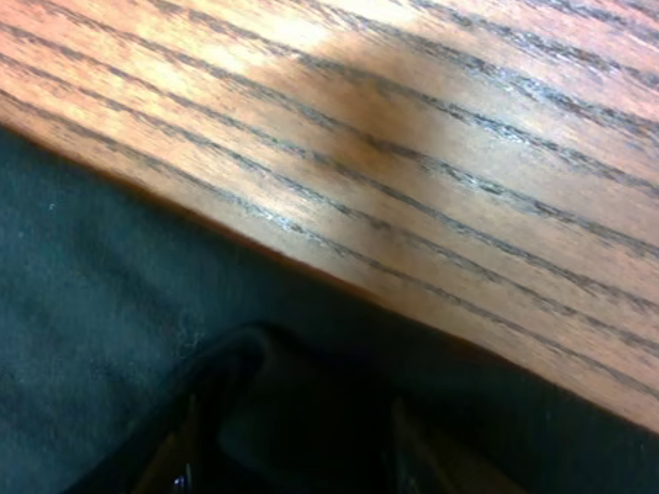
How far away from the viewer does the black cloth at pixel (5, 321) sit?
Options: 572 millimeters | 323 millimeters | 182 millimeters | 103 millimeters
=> 103 millimeters
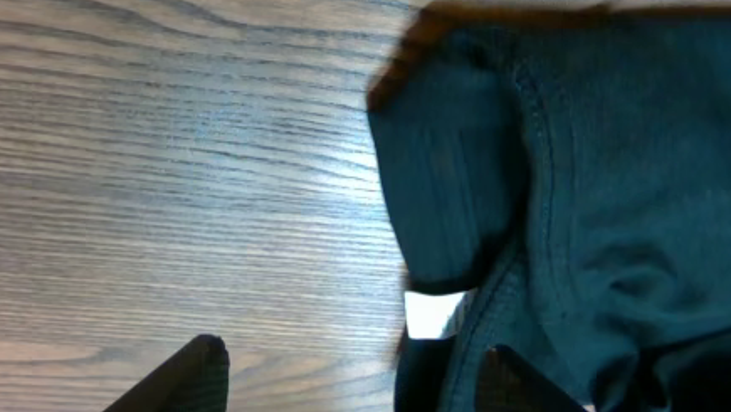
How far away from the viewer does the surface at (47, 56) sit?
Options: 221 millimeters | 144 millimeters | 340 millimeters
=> 144 millimeters
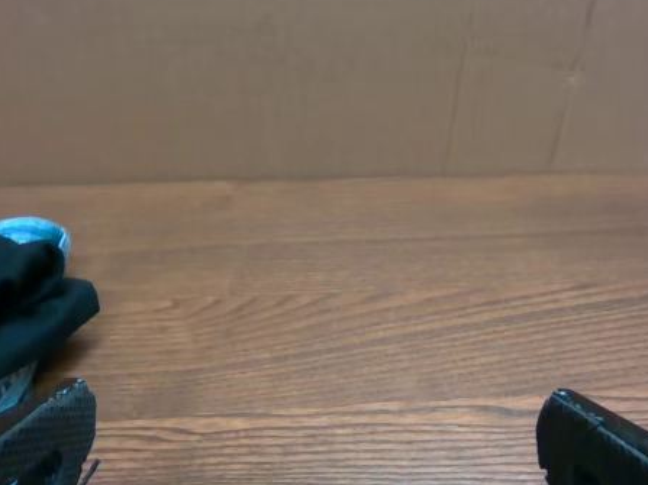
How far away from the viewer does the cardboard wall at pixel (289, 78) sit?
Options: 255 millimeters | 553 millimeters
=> 553 millimeters
